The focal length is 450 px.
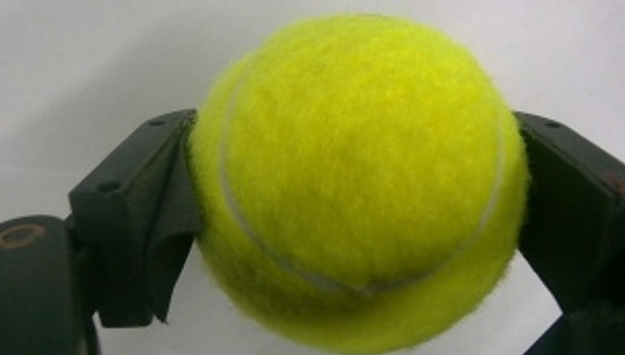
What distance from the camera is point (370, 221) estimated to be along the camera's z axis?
0.199 ft

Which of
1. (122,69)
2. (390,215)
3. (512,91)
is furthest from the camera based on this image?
(512,91)

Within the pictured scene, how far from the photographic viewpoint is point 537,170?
0.075 meters

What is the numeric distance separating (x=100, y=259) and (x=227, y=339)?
0.105m

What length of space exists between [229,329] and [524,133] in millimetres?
123

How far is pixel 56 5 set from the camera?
13.2 cm

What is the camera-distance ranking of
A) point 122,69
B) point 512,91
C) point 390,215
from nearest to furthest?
point 390,215 < point 122,69 < point 512,91

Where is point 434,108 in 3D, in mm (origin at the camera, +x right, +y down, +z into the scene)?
(17, -10, 63)

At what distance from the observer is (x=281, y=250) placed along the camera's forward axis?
63 millimetres

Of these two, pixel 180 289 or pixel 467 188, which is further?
pixel 180 289

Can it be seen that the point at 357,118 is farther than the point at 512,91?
No

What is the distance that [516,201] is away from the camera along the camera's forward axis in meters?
0.071

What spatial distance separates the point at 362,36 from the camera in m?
0.069

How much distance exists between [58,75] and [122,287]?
0.308 ft

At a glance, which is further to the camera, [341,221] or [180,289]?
[180,289]

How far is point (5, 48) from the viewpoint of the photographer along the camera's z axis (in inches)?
5.14

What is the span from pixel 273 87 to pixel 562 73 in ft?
0.523

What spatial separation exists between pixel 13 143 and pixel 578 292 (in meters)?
0.149

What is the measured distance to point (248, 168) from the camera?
0.064 m

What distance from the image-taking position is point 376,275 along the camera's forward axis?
0.062m

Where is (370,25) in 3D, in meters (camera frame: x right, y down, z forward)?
(0.009, -0.024, 0.071)

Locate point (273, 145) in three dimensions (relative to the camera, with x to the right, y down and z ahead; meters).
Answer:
(-0.005, -0.004, 0.063)
